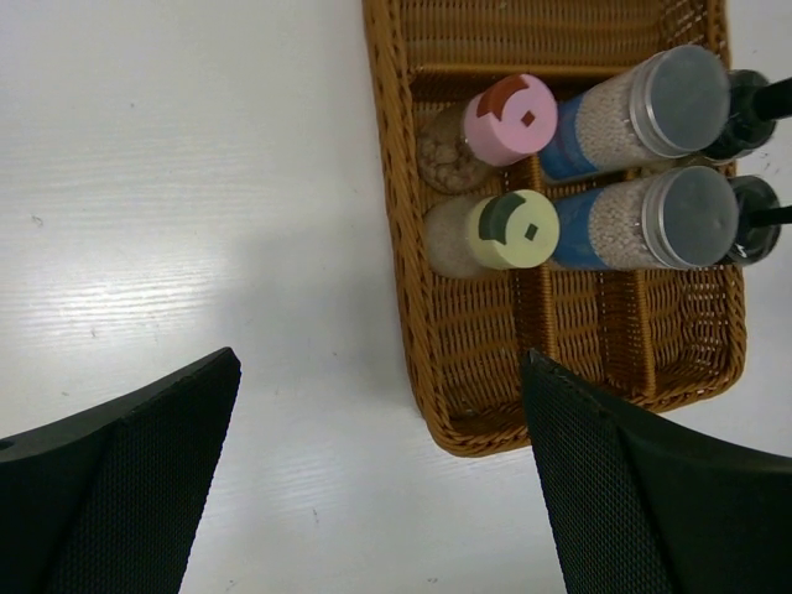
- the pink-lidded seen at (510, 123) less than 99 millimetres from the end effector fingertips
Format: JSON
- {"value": false}
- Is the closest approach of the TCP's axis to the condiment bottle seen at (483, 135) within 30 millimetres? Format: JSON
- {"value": false}
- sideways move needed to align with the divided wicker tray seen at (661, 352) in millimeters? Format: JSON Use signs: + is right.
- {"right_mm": 252}
